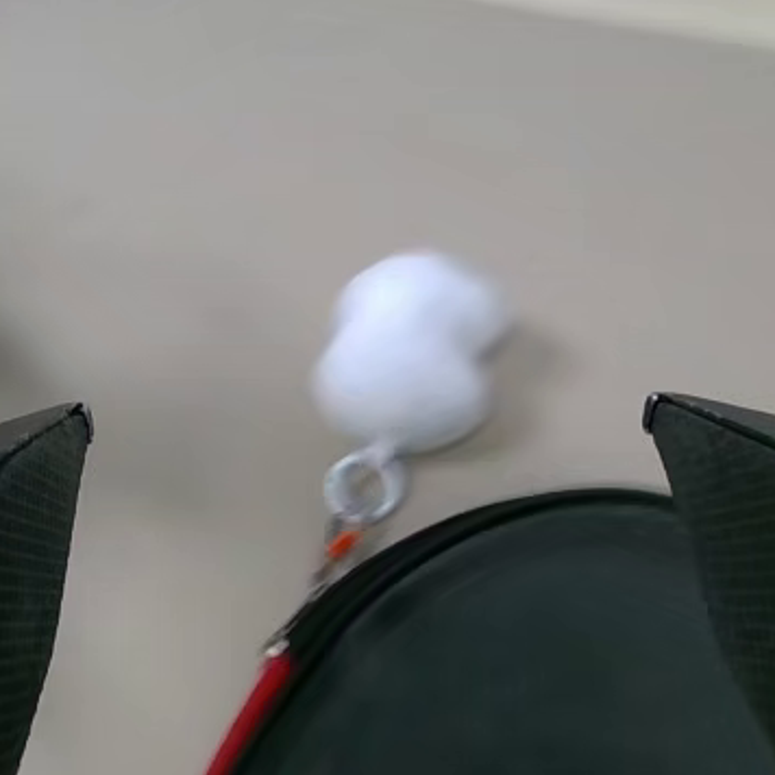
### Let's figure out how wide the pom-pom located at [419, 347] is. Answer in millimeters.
approximately 56 millimeters

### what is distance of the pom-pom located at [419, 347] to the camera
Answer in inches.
approximately 11.4 inches

